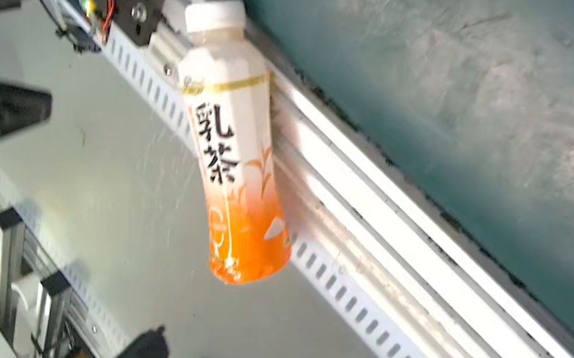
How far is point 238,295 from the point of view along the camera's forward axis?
1.489 feet

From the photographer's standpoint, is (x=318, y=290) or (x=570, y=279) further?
(x=318, y=290)

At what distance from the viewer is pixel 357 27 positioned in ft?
0.892

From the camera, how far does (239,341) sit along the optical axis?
1.561 ft

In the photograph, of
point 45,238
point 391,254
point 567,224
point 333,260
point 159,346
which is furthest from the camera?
point 45,238

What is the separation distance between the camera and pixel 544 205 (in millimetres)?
244

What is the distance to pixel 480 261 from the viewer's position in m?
0.284

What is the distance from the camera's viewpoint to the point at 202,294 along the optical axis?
1.596 feet

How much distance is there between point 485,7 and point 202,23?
0.599 ft

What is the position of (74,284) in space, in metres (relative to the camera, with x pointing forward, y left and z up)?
(0.663, 0.258, -0.116)

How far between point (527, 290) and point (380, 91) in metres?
0.143

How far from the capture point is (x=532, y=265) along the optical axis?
26.3 cm

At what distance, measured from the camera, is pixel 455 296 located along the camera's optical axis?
0.997 feet

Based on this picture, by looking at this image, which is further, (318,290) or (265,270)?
(318,290)

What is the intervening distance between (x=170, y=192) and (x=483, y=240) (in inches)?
11.52

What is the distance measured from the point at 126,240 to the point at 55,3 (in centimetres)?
23.6

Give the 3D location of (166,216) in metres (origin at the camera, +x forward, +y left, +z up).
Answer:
(0.478, 0.109, -0.029)

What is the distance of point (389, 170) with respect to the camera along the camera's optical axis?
0.989 ft

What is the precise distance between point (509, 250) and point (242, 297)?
25.5 cm

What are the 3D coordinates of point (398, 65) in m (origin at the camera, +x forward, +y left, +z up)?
(0.265, -0.068, 0.064)

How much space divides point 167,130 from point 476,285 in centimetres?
28.7

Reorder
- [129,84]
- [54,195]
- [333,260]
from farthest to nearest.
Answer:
[54,195] → [129,84] → [333,260]
